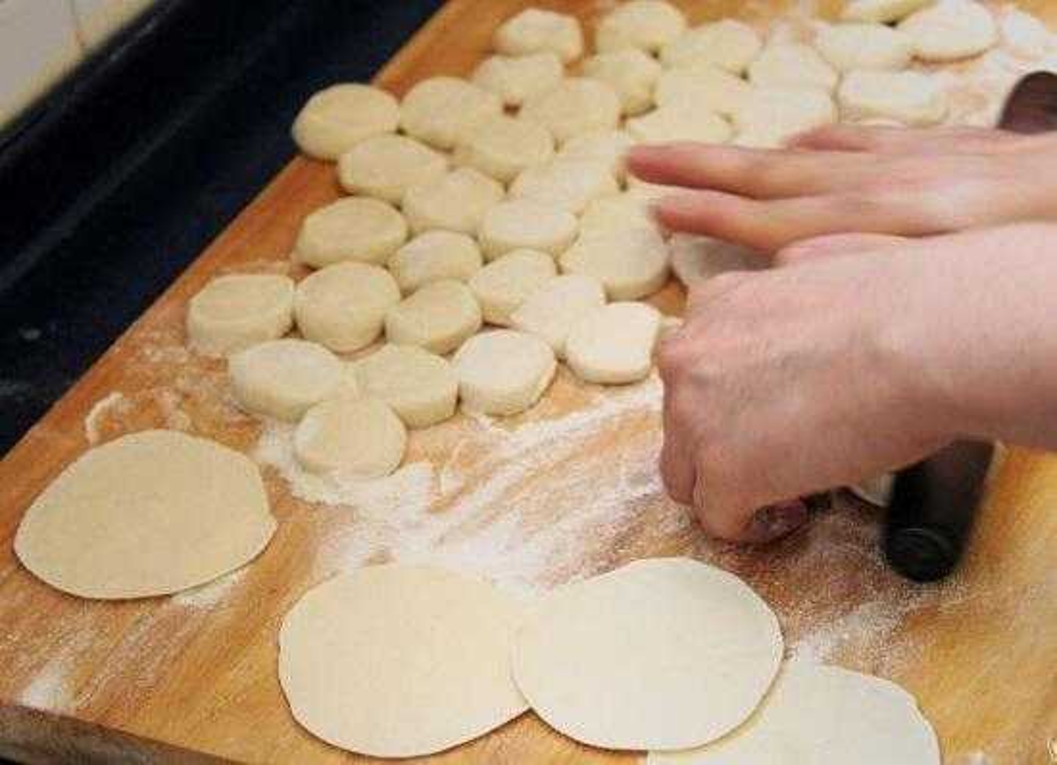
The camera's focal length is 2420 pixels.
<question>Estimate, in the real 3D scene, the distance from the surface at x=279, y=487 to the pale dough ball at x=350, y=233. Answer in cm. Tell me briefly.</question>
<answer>Just about 12.7 centimetres.</answer>
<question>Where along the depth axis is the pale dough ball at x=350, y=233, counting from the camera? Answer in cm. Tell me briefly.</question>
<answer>Close to 88.3 centimetres.</answer>
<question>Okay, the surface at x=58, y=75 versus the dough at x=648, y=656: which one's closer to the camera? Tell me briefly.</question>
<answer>The dough at x=648, y=656 is closer.</answer>
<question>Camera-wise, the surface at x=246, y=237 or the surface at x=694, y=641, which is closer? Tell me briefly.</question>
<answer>The surface at x=694, y=641 sits closer.</answer>
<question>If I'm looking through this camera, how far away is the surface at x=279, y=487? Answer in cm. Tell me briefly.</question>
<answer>It's about 79.3 centimetres away.</answer>
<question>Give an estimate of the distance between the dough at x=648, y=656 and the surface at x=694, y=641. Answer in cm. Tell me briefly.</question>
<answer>I get 1.5 centimetres.</answer>
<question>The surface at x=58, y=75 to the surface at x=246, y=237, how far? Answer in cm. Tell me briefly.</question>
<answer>About 8.9 centimetres.</answer>
